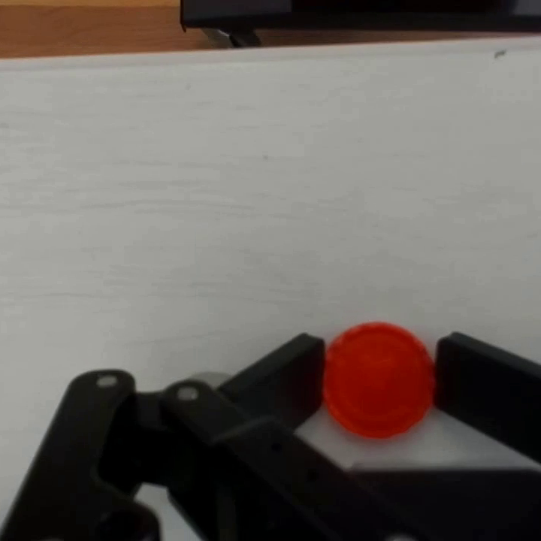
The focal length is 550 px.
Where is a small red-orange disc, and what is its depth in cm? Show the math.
Location: (378, 380)
Edge pixels: (379, 321), (379, 439)
Apparent size = 439 − 321 = 118 px
Physical size ≈ 3.2 cm
Depth = focal length × physical size / apparent size = 550 × 3.2 / 118 = 14.9 cm
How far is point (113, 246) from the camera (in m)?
0.16
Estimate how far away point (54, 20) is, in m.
0.81
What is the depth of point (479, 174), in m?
0.16
